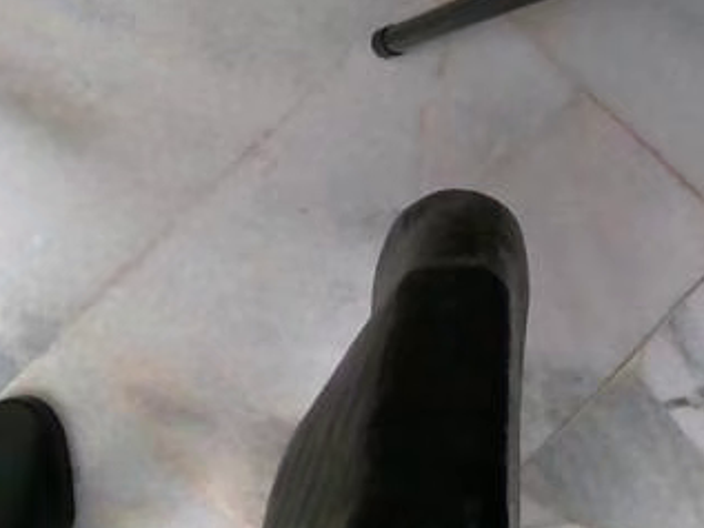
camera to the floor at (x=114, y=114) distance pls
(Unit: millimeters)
I'd say 702 millimeters.
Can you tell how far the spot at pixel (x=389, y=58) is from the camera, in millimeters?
Approximately 673 millimeters.
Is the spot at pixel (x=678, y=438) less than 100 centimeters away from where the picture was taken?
yes
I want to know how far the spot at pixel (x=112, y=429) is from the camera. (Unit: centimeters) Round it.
I'd estimate 70 centimeters.
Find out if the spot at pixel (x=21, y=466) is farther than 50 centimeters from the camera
yes
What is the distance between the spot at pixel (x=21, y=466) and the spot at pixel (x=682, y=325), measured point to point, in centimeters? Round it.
That's roughly 48 centimeters.
